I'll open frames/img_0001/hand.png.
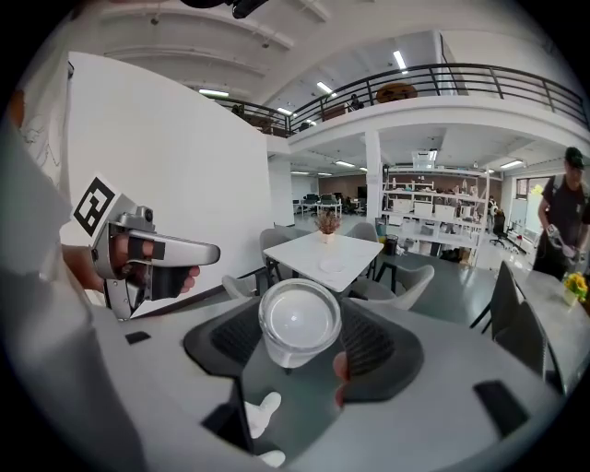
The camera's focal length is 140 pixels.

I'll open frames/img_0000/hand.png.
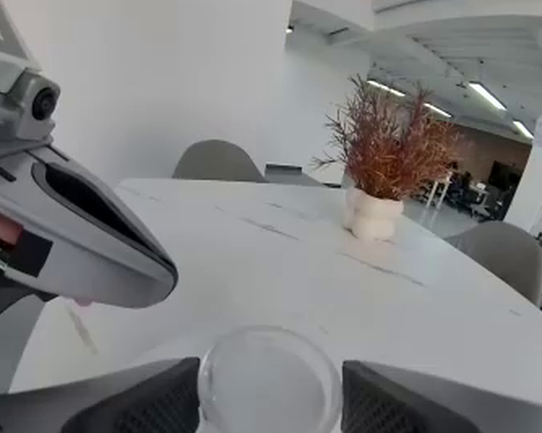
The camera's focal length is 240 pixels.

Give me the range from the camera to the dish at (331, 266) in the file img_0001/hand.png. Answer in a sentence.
It's 2.5 ft away.
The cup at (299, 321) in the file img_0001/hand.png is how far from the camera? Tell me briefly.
About 0.3 ft from the camera.
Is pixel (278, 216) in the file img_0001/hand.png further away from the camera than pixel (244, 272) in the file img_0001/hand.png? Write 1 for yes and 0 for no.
1
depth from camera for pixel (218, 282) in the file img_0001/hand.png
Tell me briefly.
5.3 ft.
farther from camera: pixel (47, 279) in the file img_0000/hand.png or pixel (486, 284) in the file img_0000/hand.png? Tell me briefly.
Probably pixel (486, 284) in the file img_0000/hand.png.
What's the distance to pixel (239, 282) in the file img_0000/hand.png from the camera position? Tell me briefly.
0.9 ft or so.
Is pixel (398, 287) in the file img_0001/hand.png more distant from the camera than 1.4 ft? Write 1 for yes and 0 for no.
1
